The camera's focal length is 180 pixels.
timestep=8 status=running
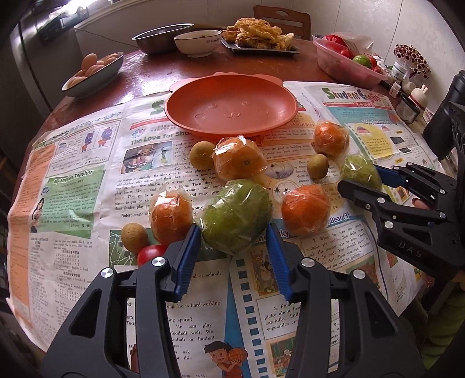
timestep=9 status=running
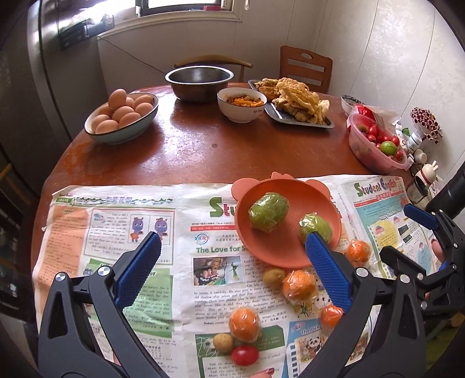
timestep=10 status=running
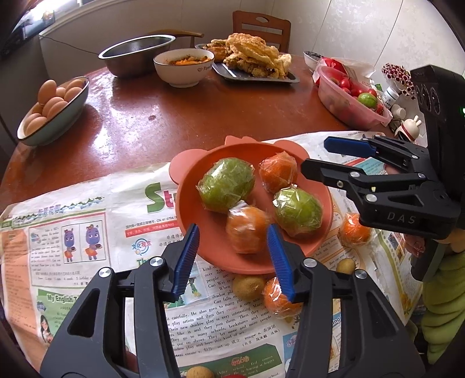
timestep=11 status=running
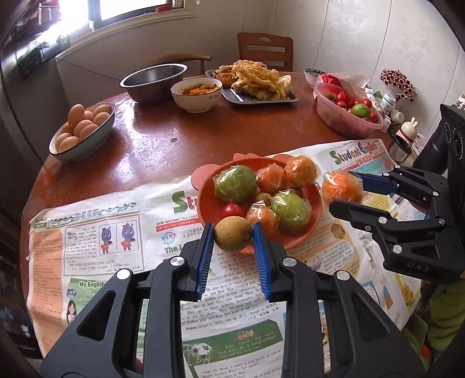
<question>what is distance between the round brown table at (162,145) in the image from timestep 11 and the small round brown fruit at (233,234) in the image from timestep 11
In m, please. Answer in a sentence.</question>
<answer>The vector from the round brown table at (162,145) in the image from timestep 11 to the small round brown fruit at (233,234) in the image from timestep 11 has a length of 0.250 m.</answer>
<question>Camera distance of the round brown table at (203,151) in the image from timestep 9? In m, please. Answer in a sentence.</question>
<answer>In camera coordinates, the round brown table at (203,151) in the image from timestep 9 has a depth of 0.328 m.</answer>
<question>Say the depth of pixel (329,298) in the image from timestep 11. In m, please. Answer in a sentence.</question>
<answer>Pixel (329,298) in the image from timestep 11 has a depth from the camera of 0.061 m.</answer>
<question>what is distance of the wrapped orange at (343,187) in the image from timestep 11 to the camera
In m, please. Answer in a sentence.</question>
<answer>From the lens, the wrapped orange at (343,187) in the image from timestep 11 is about 0.132 m away.</answer>
